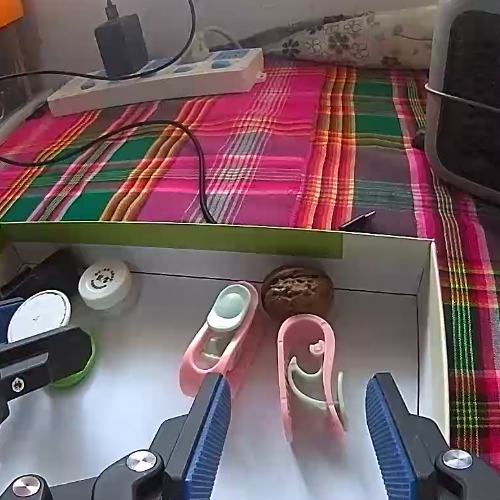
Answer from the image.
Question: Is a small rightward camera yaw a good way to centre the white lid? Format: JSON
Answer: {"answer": "no"}

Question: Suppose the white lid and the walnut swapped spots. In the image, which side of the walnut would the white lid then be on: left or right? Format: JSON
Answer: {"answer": "right"}

